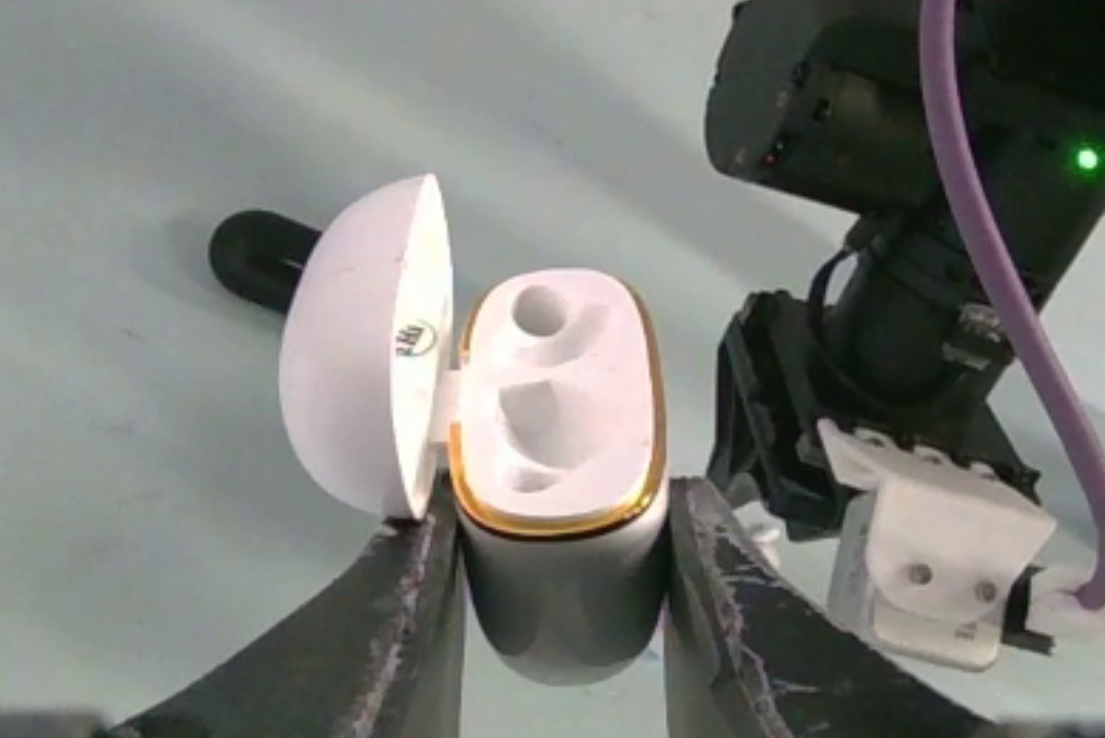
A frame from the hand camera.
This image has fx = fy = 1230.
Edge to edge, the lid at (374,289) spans 1.8 cm.
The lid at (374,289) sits 12.6 cm from the camera.
